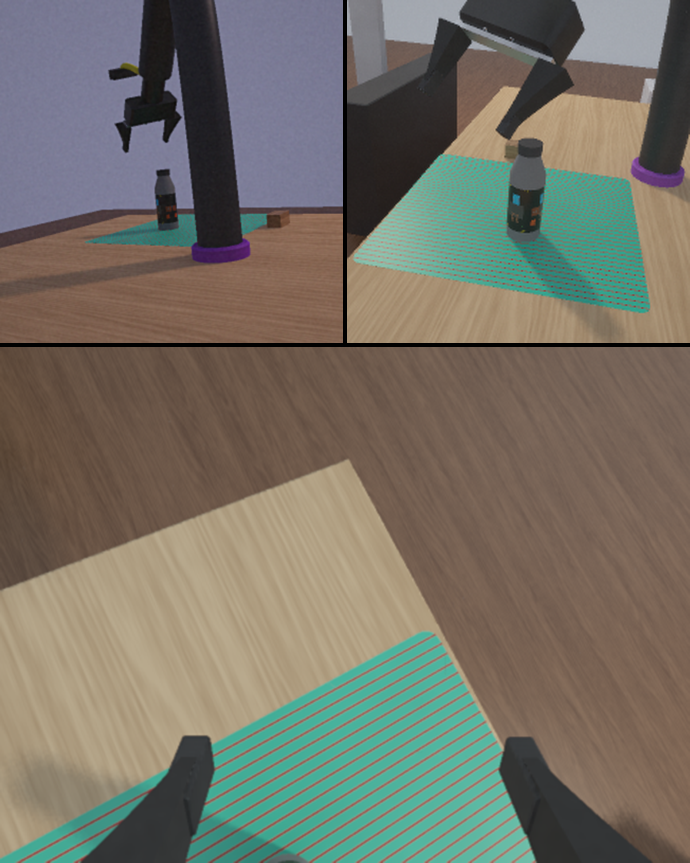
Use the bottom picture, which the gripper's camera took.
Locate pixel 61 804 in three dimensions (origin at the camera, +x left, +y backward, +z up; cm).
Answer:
(18.4, -30.0, -13.0)

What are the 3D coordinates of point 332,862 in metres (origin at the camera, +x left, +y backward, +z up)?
(0.009, -0.319, -0.178)

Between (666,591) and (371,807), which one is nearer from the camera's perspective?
(371,807)

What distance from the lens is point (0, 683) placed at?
1.017ft

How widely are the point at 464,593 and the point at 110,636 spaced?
87.4cm

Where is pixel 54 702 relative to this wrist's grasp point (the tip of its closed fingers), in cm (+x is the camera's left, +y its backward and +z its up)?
(20.1, -15.6, -1.5)

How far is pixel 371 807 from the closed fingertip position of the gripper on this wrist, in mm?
199

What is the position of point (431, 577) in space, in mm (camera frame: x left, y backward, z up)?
(-202, -1075, 64)

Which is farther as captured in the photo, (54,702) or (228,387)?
(228,387)

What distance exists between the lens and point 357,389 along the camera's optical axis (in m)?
1.16

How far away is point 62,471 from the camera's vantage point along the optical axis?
98.6 cm

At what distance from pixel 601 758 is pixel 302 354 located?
1.20 metres

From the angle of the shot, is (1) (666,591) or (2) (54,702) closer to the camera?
(2) (54,702)

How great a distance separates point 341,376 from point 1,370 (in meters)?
0.76

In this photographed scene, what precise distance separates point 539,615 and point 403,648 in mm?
847

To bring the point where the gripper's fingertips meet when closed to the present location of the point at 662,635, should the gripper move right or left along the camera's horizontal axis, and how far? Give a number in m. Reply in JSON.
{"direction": "right", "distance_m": 0.781}

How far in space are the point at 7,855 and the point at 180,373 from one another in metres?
1.08

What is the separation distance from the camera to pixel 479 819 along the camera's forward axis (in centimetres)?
34.2

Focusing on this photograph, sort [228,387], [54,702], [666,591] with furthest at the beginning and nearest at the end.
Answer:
[666,591] > [228,387] > [54,702]

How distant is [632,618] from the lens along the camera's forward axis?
114.0 cm

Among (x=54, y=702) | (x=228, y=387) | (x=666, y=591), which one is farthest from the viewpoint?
(x=666, y=591)

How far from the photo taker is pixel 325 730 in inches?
13.32

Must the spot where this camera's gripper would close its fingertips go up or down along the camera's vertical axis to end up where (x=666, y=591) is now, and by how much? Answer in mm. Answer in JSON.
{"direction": "up", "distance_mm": 87}

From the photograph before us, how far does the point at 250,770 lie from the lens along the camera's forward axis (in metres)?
0.32

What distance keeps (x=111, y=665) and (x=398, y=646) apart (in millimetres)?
209

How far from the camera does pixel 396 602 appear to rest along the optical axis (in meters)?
0.37

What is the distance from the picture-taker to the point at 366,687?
0.35 m
